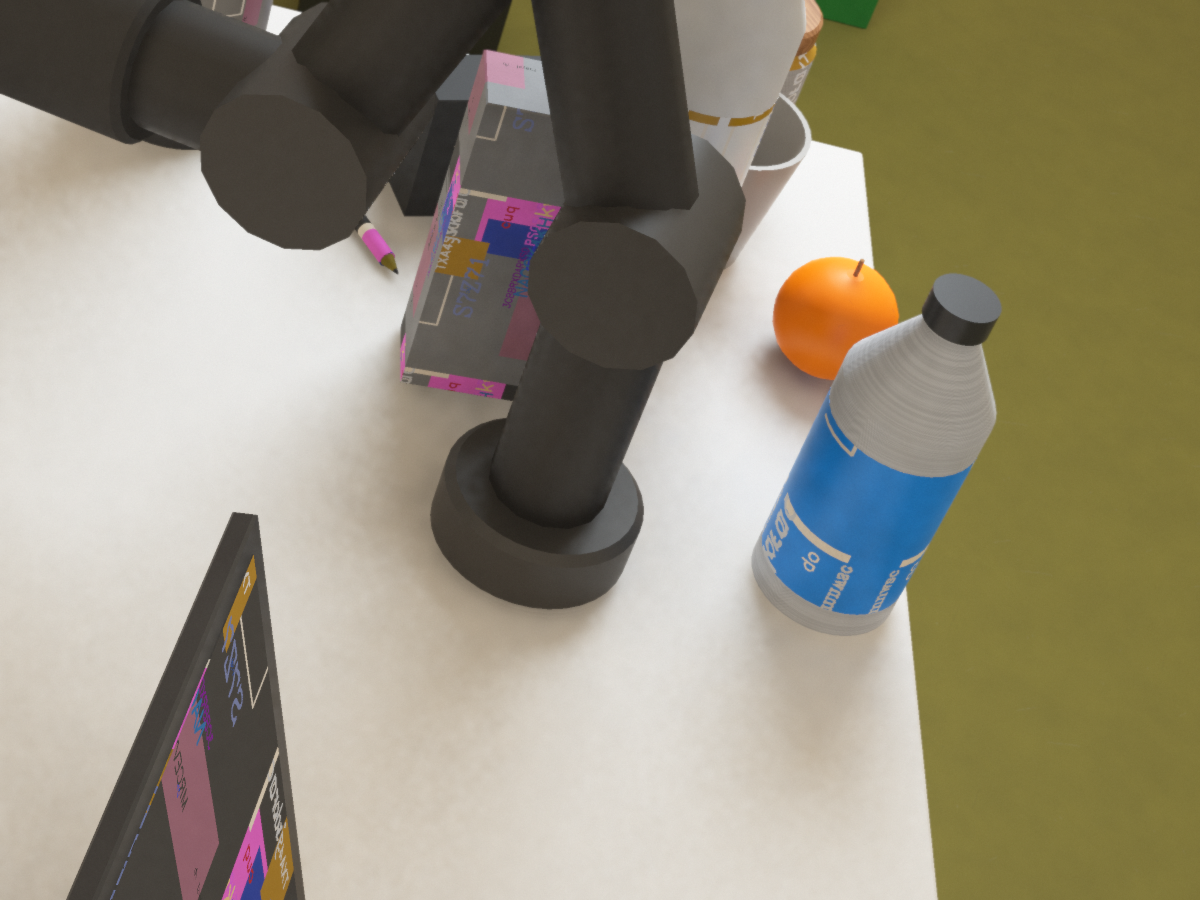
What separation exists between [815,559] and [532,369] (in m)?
0.161

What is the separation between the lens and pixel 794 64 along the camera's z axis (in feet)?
4.015

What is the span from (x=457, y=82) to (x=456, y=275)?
0.462ft

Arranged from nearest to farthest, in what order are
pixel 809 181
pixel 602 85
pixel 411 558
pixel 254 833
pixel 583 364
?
pixel 254 833 < pixel 602 85 < pixel 583 364 < pixel 411 558 < pixel 809 181

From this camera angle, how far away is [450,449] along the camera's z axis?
42.29 inches

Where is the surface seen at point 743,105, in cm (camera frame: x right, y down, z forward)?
(6.4, -15.5, 105.4)

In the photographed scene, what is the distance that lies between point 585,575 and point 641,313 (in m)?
0.148

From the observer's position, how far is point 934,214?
9.531 feet

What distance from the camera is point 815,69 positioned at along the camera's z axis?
306.4 centimetres

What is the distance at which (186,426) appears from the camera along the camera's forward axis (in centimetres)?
103.7

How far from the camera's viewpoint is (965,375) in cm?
97.5

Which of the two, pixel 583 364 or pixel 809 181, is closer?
pixel 583 364

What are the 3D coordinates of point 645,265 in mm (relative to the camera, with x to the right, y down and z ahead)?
(17, -70, 891)

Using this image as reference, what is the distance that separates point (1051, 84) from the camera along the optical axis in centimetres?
320.6

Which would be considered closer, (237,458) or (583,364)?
(583,364)

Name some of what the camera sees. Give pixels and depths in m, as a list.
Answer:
- bottle (881, 464): 0.988 m

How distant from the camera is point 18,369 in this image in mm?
1033

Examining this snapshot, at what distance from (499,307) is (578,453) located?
11.8cm
